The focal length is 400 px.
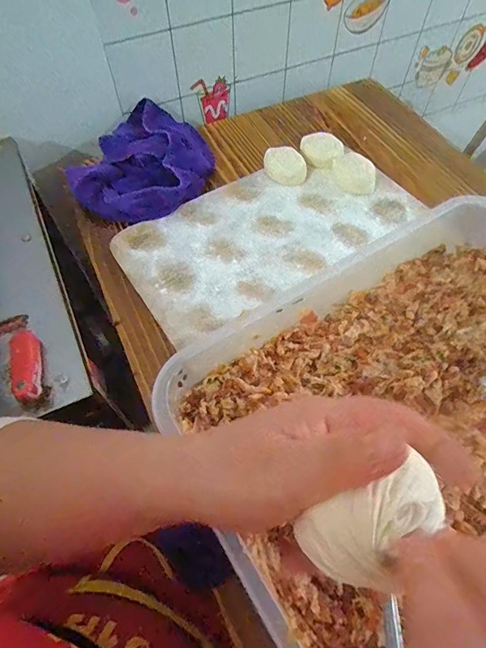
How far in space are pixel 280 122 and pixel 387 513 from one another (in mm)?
694

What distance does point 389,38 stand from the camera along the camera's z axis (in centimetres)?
75.8

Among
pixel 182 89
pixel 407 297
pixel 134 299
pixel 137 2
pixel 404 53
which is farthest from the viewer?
pixel 404 53

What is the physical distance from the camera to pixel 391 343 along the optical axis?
1.206 feet

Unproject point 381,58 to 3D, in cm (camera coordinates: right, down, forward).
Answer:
(27.4, -52.7, 78.6)

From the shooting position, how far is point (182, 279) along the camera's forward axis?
49.8 centimetres

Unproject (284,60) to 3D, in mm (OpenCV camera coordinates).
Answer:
(73, -467, 702)

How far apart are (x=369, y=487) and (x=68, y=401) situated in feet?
0.994

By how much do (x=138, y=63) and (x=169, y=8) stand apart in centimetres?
8.5

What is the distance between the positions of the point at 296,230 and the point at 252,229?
61 millimetres

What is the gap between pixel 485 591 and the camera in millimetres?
115

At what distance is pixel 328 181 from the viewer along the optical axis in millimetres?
578

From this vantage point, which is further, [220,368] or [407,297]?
[407,297]

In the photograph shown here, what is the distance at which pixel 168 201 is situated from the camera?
1.802 feet

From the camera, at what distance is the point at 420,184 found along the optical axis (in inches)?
23.94

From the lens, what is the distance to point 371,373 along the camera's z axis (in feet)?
1.174

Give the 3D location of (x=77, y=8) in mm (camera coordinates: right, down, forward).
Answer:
(-231, -439, 552)

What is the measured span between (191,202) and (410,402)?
1.296 feet

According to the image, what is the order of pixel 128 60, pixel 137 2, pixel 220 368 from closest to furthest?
pixel 220 368 < pixel 137 2 < pixel 128 60

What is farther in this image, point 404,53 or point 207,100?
point 404,53

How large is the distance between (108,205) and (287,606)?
1.645 feet

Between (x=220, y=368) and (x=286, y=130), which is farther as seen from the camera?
(x=286, y=130)

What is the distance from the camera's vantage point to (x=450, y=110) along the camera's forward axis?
1.008m
